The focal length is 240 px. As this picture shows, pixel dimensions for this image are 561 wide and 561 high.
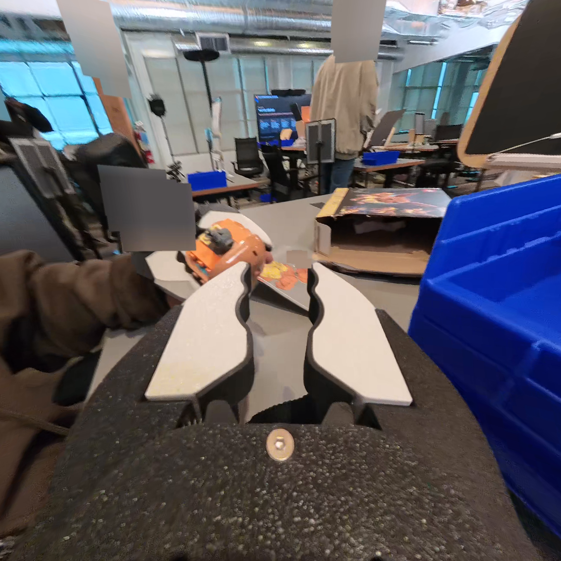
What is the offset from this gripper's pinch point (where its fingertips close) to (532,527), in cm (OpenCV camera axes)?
(15.8, 16.3, 0.3)

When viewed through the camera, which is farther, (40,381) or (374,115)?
(374,115)

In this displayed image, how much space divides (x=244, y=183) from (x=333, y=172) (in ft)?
3.01

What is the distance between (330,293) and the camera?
0.10 metres

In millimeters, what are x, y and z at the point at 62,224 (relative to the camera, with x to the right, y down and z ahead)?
(-631, -161, 681)

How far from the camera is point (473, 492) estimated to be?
0.05 meters

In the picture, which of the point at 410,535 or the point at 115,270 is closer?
the point at 410,535

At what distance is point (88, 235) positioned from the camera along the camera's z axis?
1.72 meters

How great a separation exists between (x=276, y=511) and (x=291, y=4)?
5.83 metres

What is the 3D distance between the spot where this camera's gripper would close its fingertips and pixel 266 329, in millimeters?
189

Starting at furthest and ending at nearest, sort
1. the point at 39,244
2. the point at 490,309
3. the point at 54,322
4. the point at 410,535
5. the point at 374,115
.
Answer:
the point at 374,115
the point at 39,244
the point at 54,322
the point at 490,309
the point at 410,535

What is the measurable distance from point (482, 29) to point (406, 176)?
12.438ft

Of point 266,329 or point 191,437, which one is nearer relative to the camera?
point 191,437

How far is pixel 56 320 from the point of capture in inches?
11.82

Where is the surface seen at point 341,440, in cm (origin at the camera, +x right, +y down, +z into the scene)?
(1.3, 3.4, 5.1)

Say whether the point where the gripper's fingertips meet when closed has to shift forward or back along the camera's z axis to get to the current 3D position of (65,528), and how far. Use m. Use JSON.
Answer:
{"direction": "back", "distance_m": 0.105}

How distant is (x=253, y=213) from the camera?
80.3cm

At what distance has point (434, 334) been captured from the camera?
0.540 ft

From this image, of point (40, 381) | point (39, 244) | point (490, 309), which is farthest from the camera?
point (39, 244)

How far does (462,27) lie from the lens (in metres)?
4.85

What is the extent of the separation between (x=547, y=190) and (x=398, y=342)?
20.8 centimetres

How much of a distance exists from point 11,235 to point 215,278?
2.762 feet

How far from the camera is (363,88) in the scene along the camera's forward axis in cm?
182.3

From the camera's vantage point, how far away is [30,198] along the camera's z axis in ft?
2.05

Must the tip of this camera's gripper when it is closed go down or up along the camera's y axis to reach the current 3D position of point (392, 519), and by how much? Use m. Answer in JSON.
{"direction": "down", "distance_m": 0.050}

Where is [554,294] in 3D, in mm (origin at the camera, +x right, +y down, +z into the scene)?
(253, 13, 218)

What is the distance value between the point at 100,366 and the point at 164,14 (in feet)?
18.66
